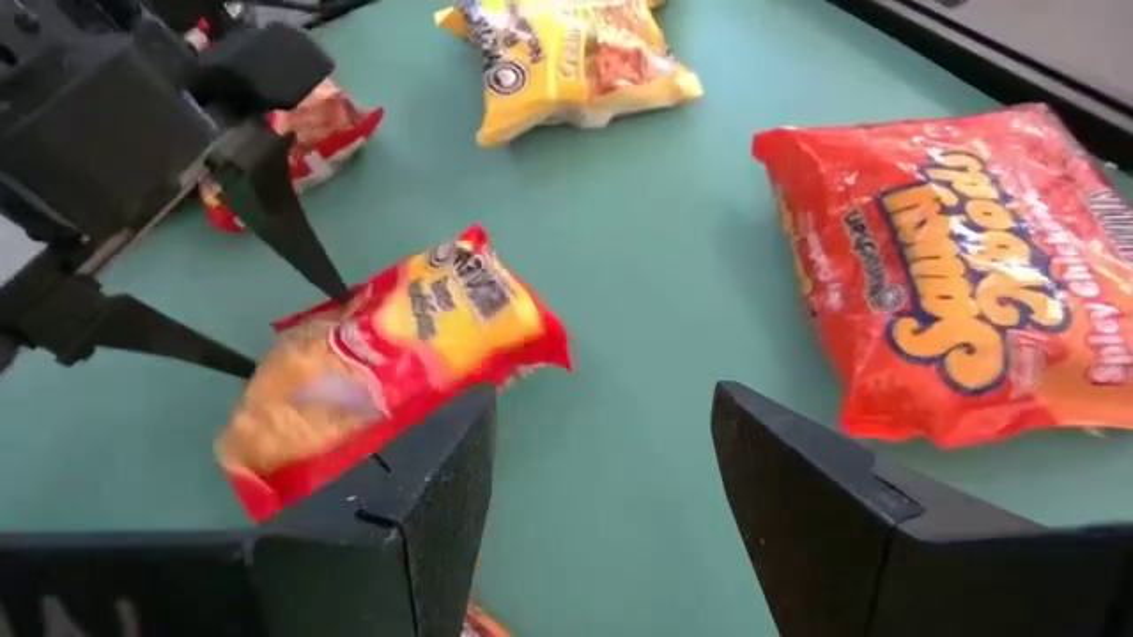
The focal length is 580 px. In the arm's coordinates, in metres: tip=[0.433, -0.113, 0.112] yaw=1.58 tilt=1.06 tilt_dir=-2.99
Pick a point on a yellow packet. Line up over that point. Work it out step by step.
Yellow packet: at (585, 68)
Going straight down, the gripper lands at: (672, 578)
Offset right in the picture ≈ -0.015 m
Offset up in the picture ≈ 0.246 m
Picture right, in the arm's axes = (cos(yaw), sin(yaw)) = (cos(1.58), sin(1.58)) = (-0.009, 1.000)
Picture up, in the arm's axes = (-sin(yaw), cos(yaw)) = (-1.000, -0.009)
Move = offset right × picture right + offset up × picture up = -0.015 × (-0.009, 1.000) + 0.246 × (-1.000, -0.009) = (-0.246, -0.017) m
Target = tip + move = (0.433, -0.113) + (-0.246, -0.017) = (0.187, -0.130) m
Distance to move = √((-0.246)² + (-0.017)²) = 0.247 m
Lined up before the move (within 0.02 m)? 0.247 ≥ 0.02, so no
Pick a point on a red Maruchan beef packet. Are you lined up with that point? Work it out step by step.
Red Maruchan beef packet: at (958, 218)
Going straight down, the gripper lands at: (672, 578)
Offset right in the picture ≈ 0.111 m
Offset up in the picture ≈ 0.096 m
Picture right, in the arm's axes = (cos(yaw), sin(yaw)) = (cos(1.58), sin(1.58)) = (-0.009, 1.000)
Picture up, in the arm's axes = (-sin(yaw), cos(yaw)) = (-1.000, -0.009)
Move = offset right × picture right + offset up × picture up = 0.111 × (-0.009, 1.000) + 0.096 × (-1.000, -0.009) = (-0.097, 0.110) m
Target = tip + move = (0.433, -0.113) + (-0.097, 0.110) = (0.336, -0.003) m
Distance to move = √((-0.097)² + 0.110²) = 0.147 m
Lined up (within 0.02 m)? 0.147 ≥ 0.02, so no
